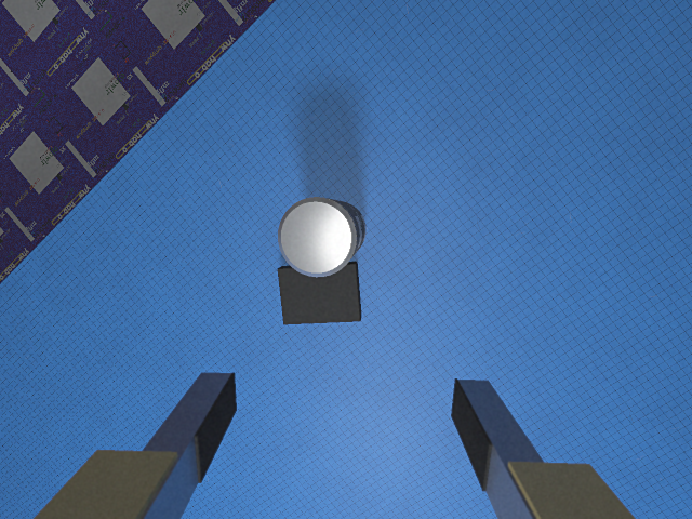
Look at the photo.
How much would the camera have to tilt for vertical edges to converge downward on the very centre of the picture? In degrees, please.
11

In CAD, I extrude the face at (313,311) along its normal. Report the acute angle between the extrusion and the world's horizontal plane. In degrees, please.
90

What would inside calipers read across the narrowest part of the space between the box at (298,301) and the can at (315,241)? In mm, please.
5

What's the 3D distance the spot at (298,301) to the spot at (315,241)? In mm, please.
134

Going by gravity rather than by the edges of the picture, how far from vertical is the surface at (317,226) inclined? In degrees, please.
90

